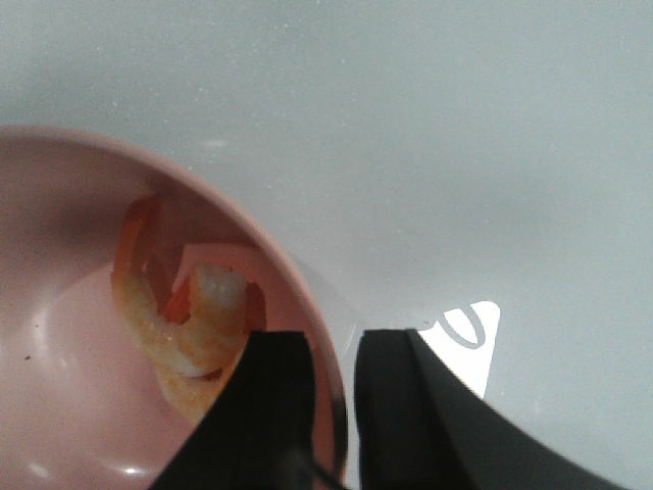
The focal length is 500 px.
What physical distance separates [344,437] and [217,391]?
2.16 inches

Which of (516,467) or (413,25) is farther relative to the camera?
(413,25)

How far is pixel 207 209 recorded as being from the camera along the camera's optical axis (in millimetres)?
147

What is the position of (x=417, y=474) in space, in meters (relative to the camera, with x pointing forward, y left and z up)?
(0.072, -0.013, -0.034)

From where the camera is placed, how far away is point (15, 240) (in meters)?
0.147

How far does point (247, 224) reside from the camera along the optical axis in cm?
15.5

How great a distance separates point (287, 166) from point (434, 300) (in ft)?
0.220

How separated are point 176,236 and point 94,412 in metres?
0.068

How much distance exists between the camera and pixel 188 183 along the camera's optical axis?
0.472 feet

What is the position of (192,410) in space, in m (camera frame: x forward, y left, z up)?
(0.161, 0.042, -0.057)

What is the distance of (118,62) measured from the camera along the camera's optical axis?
164mm

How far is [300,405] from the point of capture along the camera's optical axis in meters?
0.085

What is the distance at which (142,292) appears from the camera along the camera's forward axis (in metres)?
0.156

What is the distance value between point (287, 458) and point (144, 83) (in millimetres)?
133

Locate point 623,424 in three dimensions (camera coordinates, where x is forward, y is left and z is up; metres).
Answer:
(0.172, -0.102, -0.065)

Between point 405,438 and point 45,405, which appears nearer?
point 405,438

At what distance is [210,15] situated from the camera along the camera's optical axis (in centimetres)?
15.9

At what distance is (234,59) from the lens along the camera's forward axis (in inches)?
6.32

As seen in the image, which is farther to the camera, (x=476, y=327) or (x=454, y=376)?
(x=476, y=327)

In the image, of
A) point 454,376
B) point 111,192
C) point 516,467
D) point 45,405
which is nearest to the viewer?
point 516,467

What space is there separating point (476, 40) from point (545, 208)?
0.058 m

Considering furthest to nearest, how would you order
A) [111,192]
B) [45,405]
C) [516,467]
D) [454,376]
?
[45,405], [111,192], [454,376], [516,467]

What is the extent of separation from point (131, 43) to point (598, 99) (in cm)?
14.8
